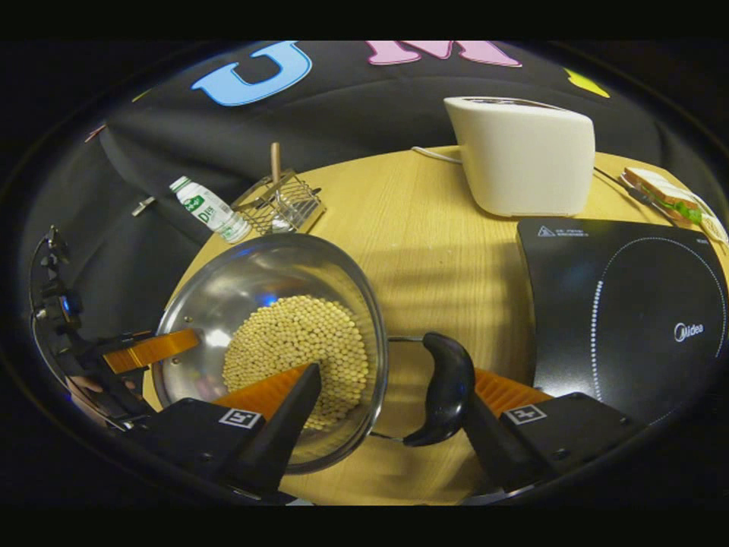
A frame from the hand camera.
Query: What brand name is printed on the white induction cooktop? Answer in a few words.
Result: The cooktop is black; it says Midea.
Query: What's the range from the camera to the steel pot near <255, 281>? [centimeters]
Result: ~22.0cm
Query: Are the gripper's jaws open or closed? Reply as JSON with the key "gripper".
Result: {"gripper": "open"}
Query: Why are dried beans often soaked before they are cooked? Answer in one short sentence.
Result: Soaking softens dried beans so they cook faster and more evenly.
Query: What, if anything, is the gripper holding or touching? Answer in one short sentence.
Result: The black handle of the metal pan is between its fingers, but it isn't clear whether they are gripping it.
